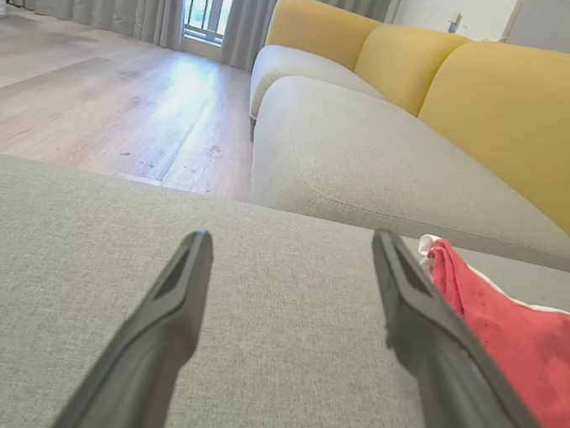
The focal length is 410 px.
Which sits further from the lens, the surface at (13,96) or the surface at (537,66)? Of the surface at (537,66) and the surface at (13,96), the camera is farther from the surface at (13,96).
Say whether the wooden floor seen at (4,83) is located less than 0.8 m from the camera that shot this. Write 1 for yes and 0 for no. 0
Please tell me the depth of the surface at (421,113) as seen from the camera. The distance between the lens and the surface at (421,113) is 1.6 m.
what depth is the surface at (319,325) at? The photo places the surface at (319,325) at a depth of 0.3 m.
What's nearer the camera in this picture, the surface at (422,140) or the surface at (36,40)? When the surface at (422,140) and the surface at (36,40) are compared by distance to the camera, the closer is the surface at (422,140).
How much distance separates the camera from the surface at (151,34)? The distance from the camera to the surface at (151,34) comes out to 3.4 m.
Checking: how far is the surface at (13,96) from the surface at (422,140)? distance from the surface at (13,96) to the surface at (422,140) is roughly 1.5 m
